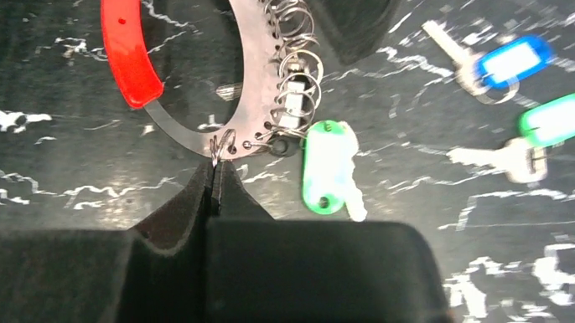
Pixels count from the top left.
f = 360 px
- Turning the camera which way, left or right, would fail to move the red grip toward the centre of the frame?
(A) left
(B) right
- B
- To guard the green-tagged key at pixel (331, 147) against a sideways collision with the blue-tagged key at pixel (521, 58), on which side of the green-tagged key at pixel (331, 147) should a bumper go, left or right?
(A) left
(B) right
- B
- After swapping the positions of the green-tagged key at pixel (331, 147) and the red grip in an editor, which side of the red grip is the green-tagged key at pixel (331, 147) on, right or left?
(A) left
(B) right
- A
